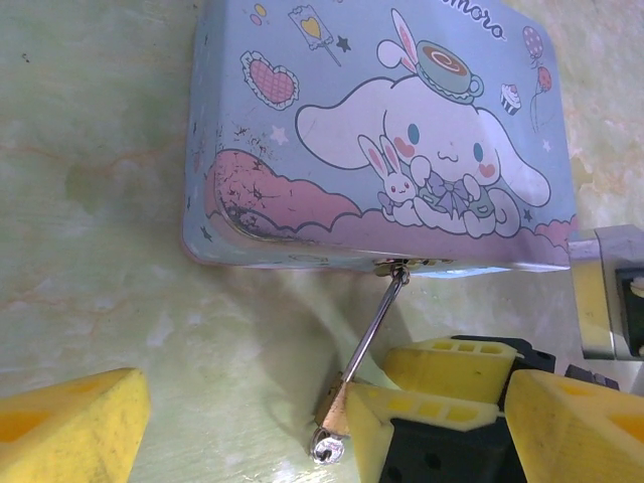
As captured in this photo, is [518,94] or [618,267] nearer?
[618,267]

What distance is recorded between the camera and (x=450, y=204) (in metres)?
0.15

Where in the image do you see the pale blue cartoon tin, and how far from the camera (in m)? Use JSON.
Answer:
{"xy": [403, 131], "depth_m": 0.144}

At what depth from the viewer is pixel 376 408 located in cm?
15.1

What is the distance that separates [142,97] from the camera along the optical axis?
0.17 meters

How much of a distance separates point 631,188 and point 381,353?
0.34 metres

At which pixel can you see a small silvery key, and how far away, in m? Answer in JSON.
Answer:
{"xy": [330, 448], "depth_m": 0.185}

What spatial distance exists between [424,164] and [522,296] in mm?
179

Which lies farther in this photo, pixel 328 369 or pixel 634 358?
pixel 328 369

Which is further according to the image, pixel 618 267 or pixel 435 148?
pixel 435 148

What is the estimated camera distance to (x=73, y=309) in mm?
148

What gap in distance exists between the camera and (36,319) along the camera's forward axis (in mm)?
142

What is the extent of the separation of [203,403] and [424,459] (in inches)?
3.55

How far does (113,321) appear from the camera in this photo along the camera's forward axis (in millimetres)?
154

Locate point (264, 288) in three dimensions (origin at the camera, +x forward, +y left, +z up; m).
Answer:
(0.186, 0.027, -0.022)

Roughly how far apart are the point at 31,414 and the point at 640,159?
1.717 feet

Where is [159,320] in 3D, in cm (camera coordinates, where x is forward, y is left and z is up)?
(16.2, 6.7, -3.3)

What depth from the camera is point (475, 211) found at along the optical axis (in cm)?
15.5

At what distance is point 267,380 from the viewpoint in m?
0.18
